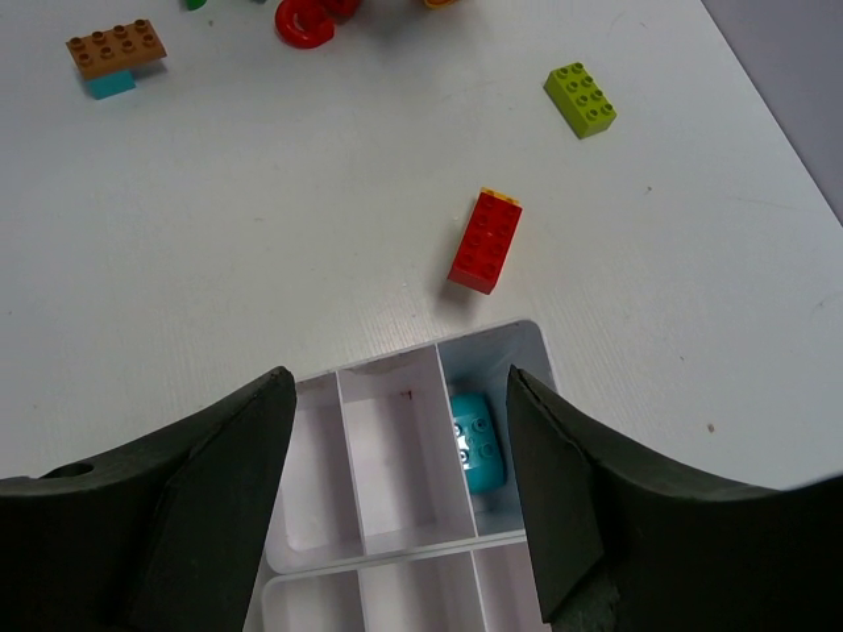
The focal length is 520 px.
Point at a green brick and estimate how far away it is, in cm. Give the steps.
Pixel: (572, 88)
Edge pixels: (558, 69), (601, 130)
Apparent span = √((601 - 558)² + (130 - 69)²) = 75 px
Physical span ≈ 6.6 cm
Distance = focal length · physical span / apparent span = 520 · 6.6 / 75 = 45.8 cm
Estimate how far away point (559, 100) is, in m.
0.460
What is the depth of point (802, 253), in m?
0.449
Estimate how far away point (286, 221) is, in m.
0.394
